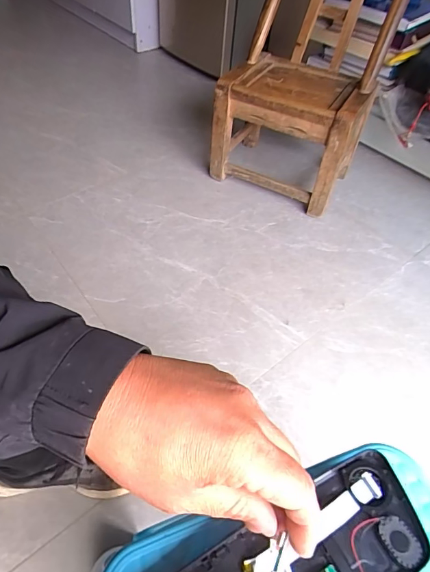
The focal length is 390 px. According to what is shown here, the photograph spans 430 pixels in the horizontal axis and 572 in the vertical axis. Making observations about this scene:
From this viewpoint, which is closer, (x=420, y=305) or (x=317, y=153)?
(x=420, y=305)

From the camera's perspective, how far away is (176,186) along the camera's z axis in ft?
4.187

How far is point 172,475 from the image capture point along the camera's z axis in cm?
19.8

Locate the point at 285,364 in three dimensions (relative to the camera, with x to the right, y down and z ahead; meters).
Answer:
(0.151, 0.169, 0.894)

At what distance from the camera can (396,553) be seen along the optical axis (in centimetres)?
27.9

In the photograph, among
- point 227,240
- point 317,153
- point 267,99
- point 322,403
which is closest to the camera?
point 322,403

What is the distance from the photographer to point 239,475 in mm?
200

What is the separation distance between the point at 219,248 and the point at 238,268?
93mm

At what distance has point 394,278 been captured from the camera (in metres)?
1.053

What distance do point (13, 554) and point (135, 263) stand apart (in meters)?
0.652

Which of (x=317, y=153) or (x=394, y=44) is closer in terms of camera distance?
(x=394, y=44)

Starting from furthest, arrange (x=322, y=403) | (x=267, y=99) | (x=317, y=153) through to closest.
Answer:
(x=317, y=153) > (x=267, y=99) > (x=322, y=403)

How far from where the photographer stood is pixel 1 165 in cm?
131.8

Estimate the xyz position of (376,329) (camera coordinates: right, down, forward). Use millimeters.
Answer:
(371, 96, 957)

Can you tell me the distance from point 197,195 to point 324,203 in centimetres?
39.5

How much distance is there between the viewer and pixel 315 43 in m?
1.246

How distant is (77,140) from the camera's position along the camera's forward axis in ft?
4.837

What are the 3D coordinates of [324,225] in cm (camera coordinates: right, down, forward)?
(31.8, -18.2, 116.9)

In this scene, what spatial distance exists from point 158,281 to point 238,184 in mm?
454

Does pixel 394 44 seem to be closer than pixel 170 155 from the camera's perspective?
Yes

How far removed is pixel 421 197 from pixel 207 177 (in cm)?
66.6

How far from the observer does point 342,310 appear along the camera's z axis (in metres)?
0.986

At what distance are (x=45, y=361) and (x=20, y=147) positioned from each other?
1469 mm
